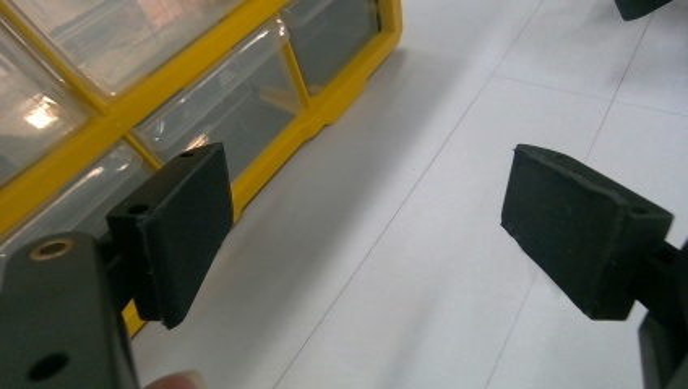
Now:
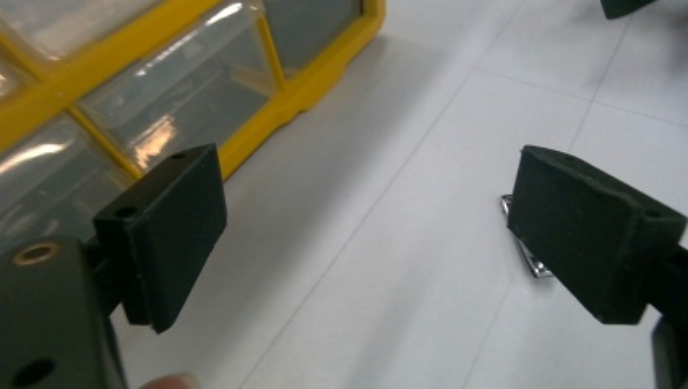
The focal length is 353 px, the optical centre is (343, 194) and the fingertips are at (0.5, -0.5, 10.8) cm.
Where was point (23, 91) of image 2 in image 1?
[90, 124]
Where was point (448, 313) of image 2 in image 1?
[471, 312]
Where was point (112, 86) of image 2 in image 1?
[160, 114]
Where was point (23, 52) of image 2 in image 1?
[89, 90]
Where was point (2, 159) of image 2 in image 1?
[71, 186]
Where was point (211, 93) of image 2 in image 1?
[242, 113]
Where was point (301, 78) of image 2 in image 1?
[324, 94]
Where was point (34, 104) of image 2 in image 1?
[99, 134]
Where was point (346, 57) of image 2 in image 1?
[366, 71]
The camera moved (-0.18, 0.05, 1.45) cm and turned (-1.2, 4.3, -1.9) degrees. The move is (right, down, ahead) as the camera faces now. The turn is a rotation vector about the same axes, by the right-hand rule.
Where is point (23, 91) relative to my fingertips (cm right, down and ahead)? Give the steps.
Match in image 1: (90, 124)
Lens distortion: small
Corrected for the turn = (90, 124) rotated by (1.2, -4.3, 1.9) degrees = (49, 102)
Shift in x = 49 − 23 = 26 px
Pixels from centre = 49 − 343 = -294 px
Depth = (focal length × move right − pixels from centre × move ahead) / shift = (353 × (-0.18) − (-294) × 1.45) / 26 = (-63.54 − (-426.3)) / 26 = 362.76 / 26 = 14.0 cm
Right of the camera = (x − centre x) × depth / focal length = (23 − 343) × 14.0 / 353 = -12.7 cm
Down from the camera = (y − centre y) × depth / focal length = (91 − 194) × 14.0 / 353 = -4.1 cm
From the fingertips = (right, down, depth) − fingertips = (-12.7, -4.1, 14.0) − (0.5, -0.5, 10.8) = (-13.2, -3.6, 3.2) cm
Is that point where the fingertips would close? no
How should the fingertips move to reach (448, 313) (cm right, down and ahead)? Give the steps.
Match in image 1: (471, 312)
Lens distortion: small
Corrected for the turn = (471, 312) rotated by (1.2, -4.3, 1.9) degrees = (437, 305)
Shift in x = 437 − 448 = -11 px
Pixels from centre = 437 − 343 = 94 px
Depth = (focal length × move right − pixels from centre × move ahead) / shift = (353 × (-0.18) − 94 × 1.45) / (-11) = (-63.54 − 136.3) / (-11) = -199.84 / (-11) = 18.2 cm
Right of the camera = (x − centre x) × depth / focal length = (448 − 343) × 18.2 / 353 = 5.4 cm
Down from the camera = (y − centre y) × depth / focal length = (313 − 194) × 18.2 / 353 = 6.1 cm
From the fingertips = (right, down, depth) − fingertips = (5.4, 6.1, 18.2) − (0.5, -0.5, 10.8) = (4.9, 6.6, 7.4) cm
Is that point where the fingertips would close? no
